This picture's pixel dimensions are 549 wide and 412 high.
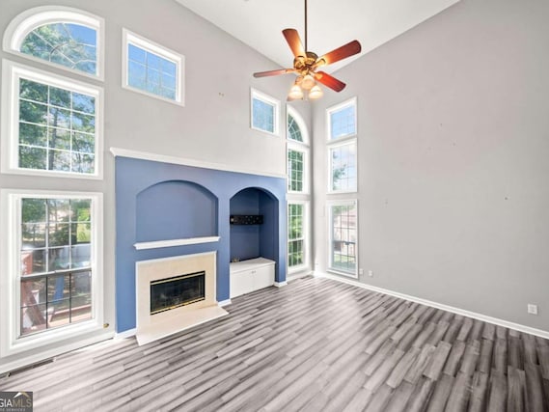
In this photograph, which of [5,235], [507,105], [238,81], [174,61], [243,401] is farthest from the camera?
[238,81]

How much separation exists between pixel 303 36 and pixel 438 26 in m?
2.53

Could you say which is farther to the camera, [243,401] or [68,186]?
[68,186]

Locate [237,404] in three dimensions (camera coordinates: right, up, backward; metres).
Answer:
(-0.34, -1.87, -2.09)

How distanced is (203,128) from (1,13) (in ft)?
8.32

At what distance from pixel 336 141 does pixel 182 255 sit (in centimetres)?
450

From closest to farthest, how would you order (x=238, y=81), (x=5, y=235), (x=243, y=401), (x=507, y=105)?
1. (x=243, y=401)
2. (x=5, y=235)
3. (x=507, y=105)
4. (x=238, y=81)

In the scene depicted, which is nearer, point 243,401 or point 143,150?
point 243,401

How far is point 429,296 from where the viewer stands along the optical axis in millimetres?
4145

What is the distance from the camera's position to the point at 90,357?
2847 millimetres

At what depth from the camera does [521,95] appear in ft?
10.6

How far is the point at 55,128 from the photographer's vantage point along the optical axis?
3010mm

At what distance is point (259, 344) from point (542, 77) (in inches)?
217

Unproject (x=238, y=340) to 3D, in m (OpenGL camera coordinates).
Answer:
(-0.49, -1.89, -3.12)

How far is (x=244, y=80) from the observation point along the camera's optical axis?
16.1ft

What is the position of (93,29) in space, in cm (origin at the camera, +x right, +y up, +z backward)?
(-265, 259, -330)

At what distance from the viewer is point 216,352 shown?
286 centimetres

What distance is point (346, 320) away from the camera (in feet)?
11.9

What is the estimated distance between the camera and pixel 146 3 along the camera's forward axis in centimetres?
368

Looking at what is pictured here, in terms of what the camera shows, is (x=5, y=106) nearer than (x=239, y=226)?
Yes

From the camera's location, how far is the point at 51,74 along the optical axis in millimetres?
2911

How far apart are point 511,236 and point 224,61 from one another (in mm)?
5998

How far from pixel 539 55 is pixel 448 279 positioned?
3.68m
